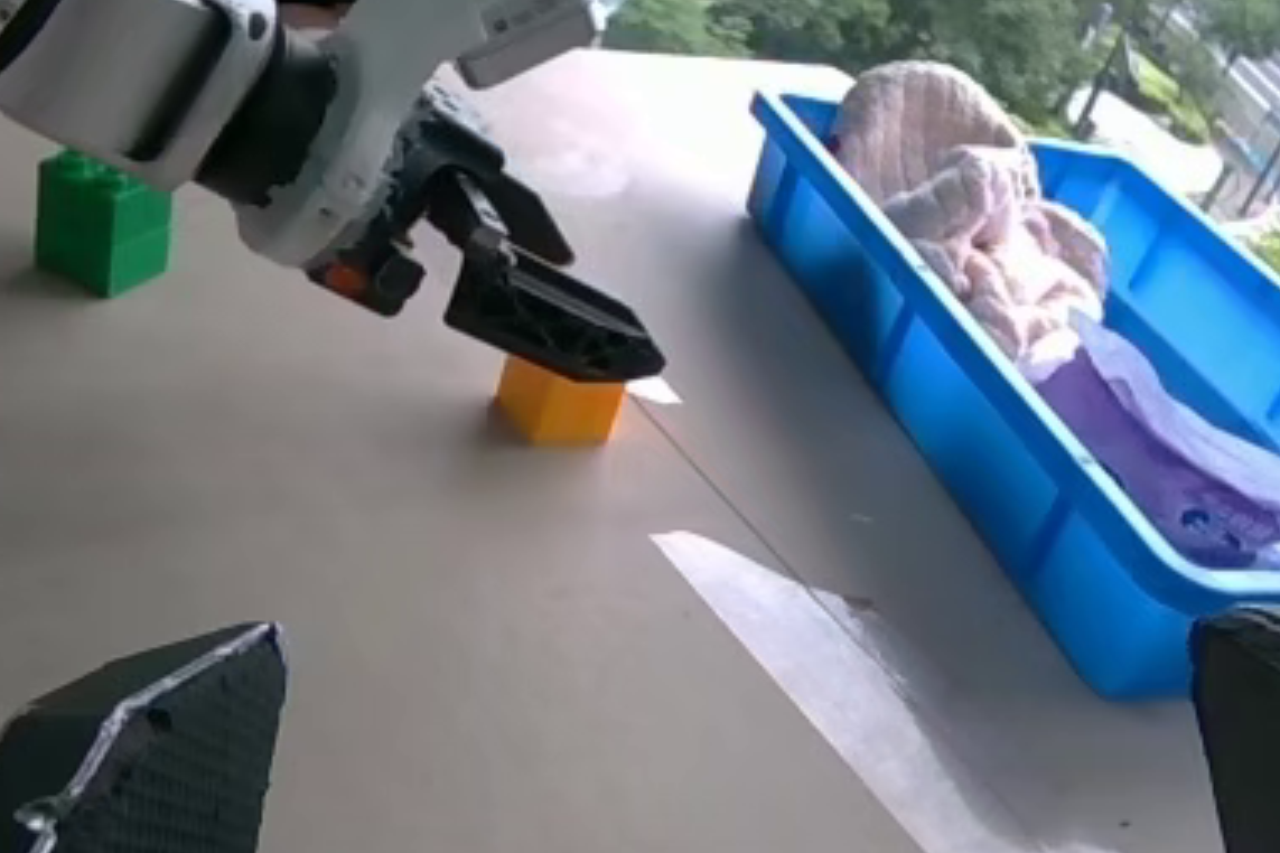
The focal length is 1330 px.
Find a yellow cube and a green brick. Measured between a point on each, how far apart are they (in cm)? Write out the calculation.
Yellow cube: pixel (556, 411), depth ≈ 42.7 cm
Green brick: pixel (99, 219), depth ≈ 41.6 cm
Offset across the image ≈ 15.6 cm
Depth offset = 42.7 − 41.6 = 1.1 cm
Distance = √(offset across the image² + depth offset²) = √(15.6² + 1.1²) = 15.6 cm
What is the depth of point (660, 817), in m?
0.324
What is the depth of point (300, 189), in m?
0.347
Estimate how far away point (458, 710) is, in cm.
33.3
